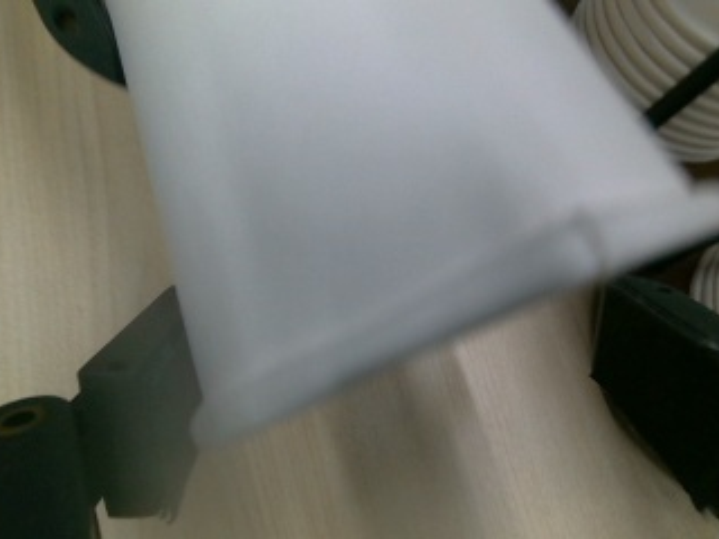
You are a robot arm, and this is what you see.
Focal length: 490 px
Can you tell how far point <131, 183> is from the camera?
155 mm
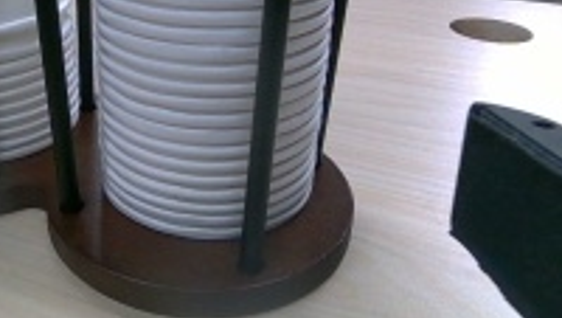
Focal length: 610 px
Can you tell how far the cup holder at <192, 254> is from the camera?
187 mm
